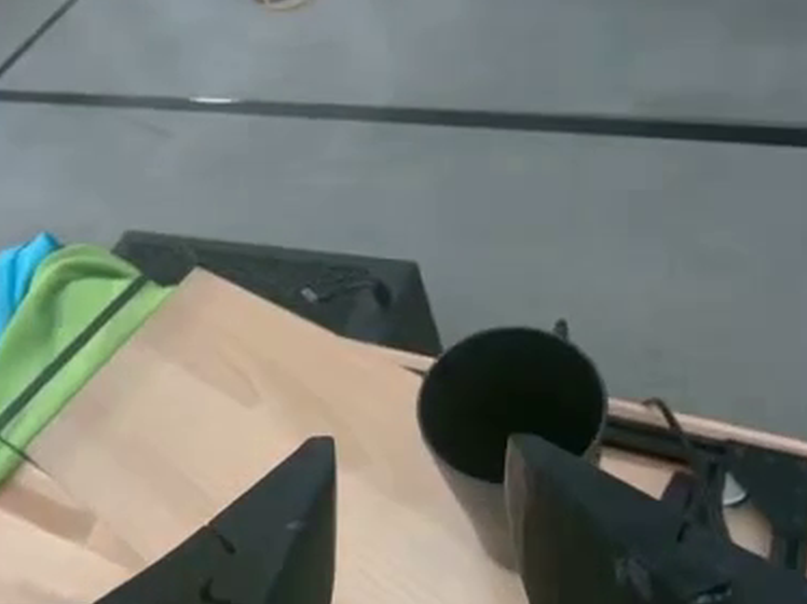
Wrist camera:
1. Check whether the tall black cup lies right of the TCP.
Yes
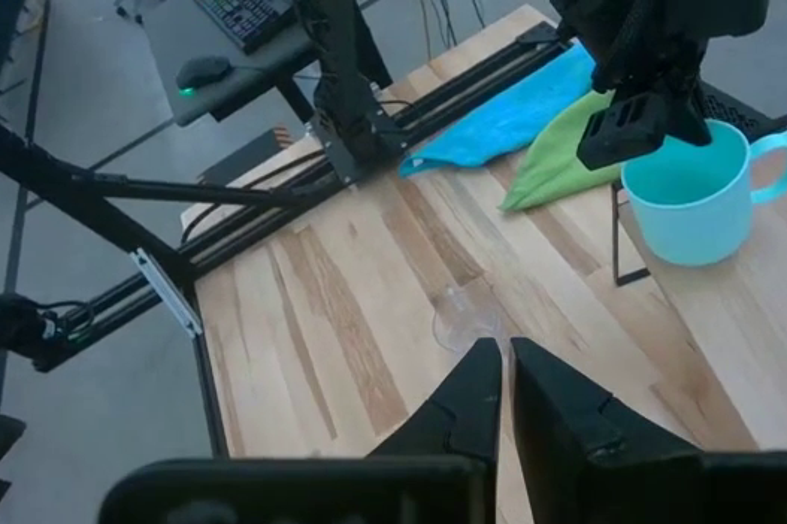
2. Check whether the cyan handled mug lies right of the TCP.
Yes
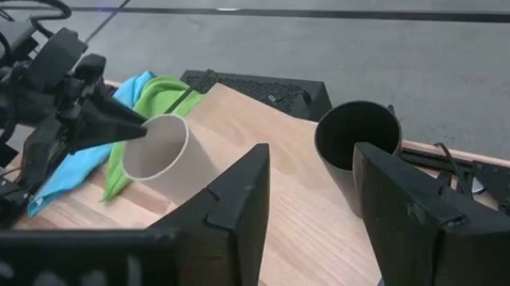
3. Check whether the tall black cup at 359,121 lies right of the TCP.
Yes
